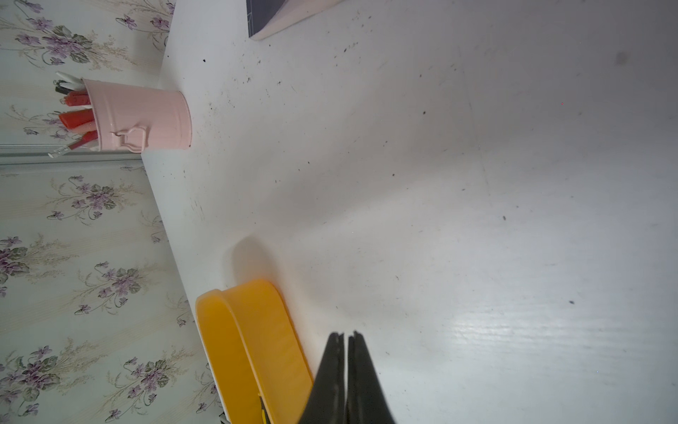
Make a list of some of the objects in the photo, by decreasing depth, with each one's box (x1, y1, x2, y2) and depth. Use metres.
pink metal bucket: [83, 80, 192, 153], 0.341 m
red marker: [59, 109, 94, 130], 0.303 m
yellow plastic container: [196, 280, 313, 424], 0.258 m

